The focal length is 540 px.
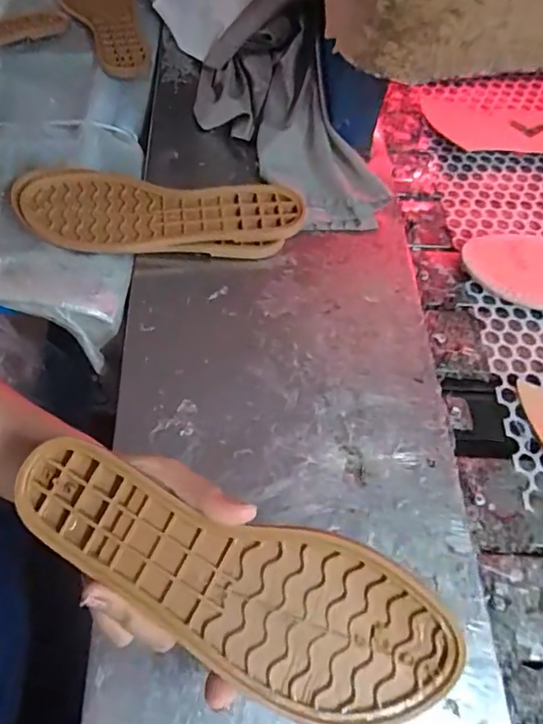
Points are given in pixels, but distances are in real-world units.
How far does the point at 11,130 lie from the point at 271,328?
1.137ft

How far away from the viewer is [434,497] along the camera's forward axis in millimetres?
383

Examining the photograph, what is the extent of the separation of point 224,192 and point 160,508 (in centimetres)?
28.6

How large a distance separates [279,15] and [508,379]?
0.42 meters

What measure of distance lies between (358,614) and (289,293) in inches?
9.50

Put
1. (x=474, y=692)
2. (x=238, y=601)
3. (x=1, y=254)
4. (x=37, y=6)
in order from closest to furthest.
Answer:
(x=238, y=601), (x=474, y=692), (x=1, y=254), (x=37, y=6)

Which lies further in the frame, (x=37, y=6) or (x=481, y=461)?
(x=37, y=6)

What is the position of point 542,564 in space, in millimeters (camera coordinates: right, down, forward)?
(179, 134, 399)

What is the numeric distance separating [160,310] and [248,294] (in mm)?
72

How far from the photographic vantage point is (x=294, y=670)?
0.28 meters

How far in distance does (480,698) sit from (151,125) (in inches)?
21.18

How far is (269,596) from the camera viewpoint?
0.29 meters

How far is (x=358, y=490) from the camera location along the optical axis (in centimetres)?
38.0

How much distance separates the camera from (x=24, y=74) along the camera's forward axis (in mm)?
564

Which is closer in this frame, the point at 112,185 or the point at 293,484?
the point at 293,484

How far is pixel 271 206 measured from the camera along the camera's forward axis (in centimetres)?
45.9

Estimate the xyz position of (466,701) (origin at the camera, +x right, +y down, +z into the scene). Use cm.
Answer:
(10.5, 18.6, 32.9)

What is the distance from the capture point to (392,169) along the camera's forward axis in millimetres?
558

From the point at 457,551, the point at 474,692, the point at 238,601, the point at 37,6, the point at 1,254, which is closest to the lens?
the point at 238,601

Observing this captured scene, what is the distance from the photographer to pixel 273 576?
0.943ft

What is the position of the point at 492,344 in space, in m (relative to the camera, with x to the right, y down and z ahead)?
(0.179, -0.017, 0.469)

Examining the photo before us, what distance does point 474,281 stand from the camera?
19.44 inches

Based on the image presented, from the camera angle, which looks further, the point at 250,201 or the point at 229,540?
the point at 250,201
